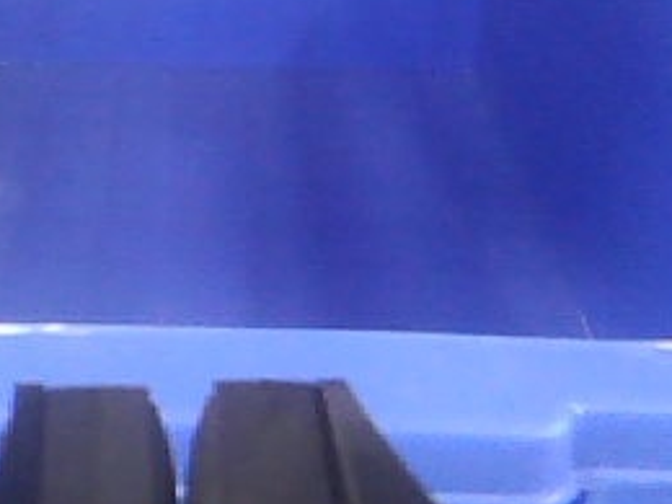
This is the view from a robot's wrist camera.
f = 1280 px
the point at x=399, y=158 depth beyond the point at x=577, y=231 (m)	0.076
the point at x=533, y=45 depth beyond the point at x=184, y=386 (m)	0.378
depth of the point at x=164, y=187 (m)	0.547
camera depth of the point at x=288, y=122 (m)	0.604
